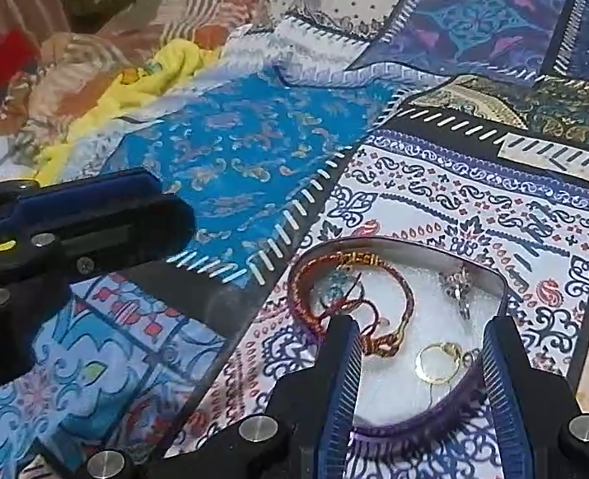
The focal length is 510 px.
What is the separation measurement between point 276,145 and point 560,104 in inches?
8.61

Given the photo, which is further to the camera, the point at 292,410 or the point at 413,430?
the point at 413,430

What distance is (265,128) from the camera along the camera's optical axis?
38.9cm

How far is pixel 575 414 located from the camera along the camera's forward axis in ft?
0.251

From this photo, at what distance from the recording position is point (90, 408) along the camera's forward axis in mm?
255

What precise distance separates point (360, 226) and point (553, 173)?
12.5 cm

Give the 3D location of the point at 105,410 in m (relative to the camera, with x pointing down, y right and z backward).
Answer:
(0.091, -0.105, -0.252)

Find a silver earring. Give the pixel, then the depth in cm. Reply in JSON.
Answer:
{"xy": [460, 288], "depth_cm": 22.5}

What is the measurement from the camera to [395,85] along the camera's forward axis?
41.4 centimetres

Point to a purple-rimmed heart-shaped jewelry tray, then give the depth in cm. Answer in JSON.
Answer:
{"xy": [422, 424], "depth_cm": 18.5}

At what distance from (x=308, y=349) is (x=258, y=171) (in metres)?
0.160

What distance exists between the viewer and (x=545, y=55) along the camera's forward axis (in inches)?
17.75

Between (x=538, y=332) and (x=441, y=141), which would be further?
(x=441, y=141)

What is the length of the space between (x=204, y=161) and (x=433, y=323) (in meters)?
0.217

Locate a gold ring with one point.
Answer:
(437, 363)

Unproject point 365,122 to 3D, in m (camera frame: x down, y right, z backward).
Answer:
(-0.090, 0.053, -0.383)

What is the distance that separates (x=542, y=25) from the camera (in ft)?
1.583

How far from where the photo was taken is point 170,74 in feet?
2.208

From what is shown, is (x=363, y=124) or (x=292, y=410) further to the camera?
(x=363, y=124)

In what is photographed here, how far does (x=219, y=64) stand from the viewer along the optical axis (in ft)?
2.021
